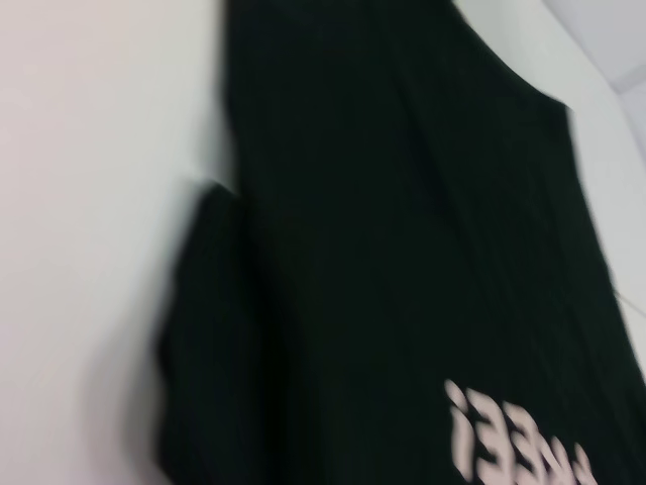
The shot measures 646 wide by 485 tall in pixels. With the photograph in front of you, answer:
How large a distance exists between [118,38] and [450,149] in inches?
11.61

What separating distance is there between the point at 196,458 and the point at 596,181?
71.9 centimetres

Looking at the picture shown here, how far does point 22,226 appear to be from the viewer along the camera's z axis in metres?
0.211

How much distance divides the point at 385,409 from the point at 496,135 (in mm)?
365

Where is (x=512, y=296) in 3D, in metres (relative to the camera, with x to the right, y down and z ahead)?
(0.148, 0.038, 0.465)

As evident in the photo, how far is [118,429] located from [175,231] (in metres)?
0.085

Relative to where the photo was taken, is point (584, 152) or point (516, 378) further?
point (584, 152)

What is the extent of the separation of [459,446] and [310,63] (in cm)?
24.8

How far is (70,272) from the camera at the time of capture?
8.53 inches

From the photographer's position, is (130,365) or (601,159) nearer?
(130,365)

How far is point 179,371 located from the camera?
0.228m

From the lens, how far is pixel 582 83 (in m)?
0.984

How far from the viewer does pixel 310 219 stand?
31.9cm

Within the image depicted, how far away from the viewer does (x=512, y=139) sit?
1.999ft

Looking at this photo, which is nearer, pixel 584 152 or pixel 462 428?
pixel 462 428

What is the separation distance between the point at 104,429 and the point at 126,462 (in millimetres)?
13

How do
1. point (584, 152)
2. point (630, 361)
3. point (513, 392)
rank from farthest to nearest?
point (584, 152), point (630, 361), point (513, 392)

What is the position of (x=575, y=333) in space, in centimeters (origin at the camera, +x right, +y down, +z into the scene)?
(21.8, 7.4, 52.0)

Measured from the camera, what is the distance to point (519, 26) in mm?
847

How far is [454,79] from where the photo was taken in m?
0.568

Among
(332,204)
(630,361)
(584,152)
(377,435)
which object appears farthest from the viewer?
(584,152)

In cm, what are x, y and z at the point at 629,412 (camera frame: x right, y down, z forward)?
(26.6, 14.2, 52.8)

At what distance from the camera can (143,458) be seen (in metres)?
0.208
